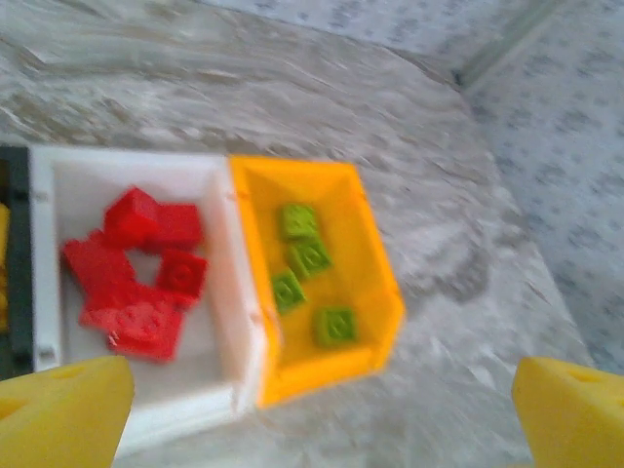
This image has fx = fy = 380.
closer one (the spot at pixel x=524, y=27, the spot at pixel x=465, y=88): The spot at pixel x=524, y=27.
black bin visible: Yes.
